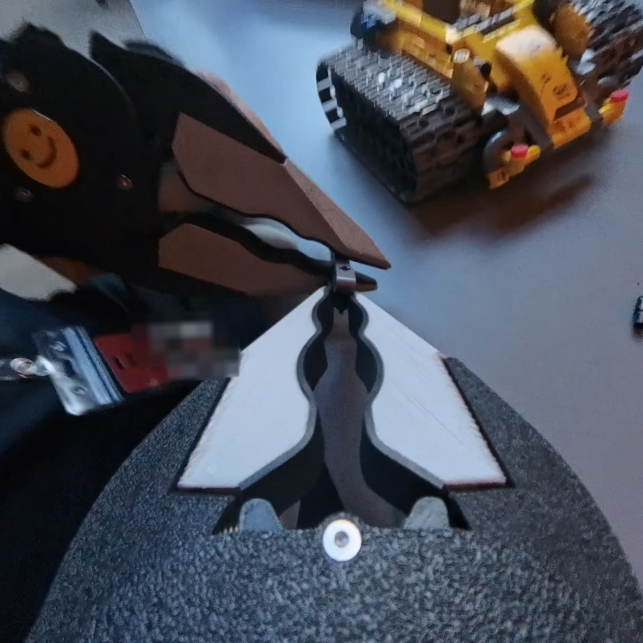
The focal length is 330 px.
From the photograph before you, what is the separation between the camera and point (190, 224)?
146 millimetres

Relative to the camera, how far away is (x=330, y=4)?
34.9 centimetres

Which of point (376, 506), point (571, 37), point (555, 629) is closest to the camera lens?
point (555, 629)

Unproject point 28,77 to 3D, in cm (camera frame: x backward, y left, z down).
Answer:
(-12.3, 9.9, -8.3)

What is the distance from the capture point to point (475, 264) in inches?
6.98

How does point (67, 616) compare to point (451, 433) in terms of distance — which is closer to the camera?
point (67, 616)

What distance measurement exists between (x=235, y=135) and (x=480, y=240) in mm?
137

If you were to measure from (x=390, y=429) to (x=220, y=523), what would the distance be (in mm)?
38

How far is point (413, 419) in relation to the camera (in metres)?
0.075

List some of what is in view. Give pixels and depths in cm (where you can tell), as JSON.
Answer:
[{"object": "small dark pin", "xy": [339, 302]}, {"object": "loose black pin", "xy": [641, 312], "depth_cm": 14.1}, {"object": "grey table", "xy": [548, 404], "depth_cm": 13.8}]

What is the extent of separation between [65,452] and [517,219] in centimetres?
27.4

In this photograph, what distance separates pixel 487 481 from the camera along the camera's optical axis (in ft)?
0.202

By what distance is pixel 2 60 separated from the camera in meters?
0.122

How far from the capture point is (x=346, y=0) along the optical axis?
34.8cm

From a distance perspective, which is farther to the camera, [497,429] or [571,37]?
[571,37]

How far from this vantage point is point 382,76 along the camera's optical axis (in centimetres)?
18.9

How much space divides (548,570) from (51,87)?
0.628ft

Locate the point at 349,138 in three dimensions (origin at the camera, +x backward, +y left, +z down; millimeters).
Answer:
(-241, -22, -132)
